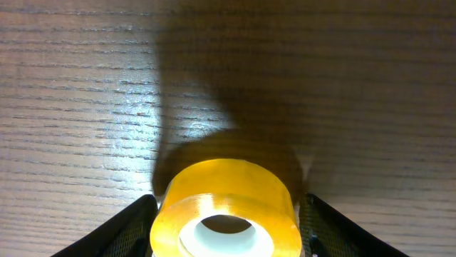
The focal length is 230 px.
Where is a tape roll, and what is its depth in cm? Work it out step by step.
Pixel: (224, 186)
Opposite edges: (161, 208), (292, 208)
Apparent span = 292 - 161 = 131 px
Physical span ≈ 4.7 cm
Depth = focal length * physical span / apparent span = 230 * 4.7 / 131 = 8.3 cm
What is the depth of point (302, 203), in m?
0.094
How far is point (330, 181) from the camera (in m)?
0.091
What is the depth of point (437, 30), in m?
0.066
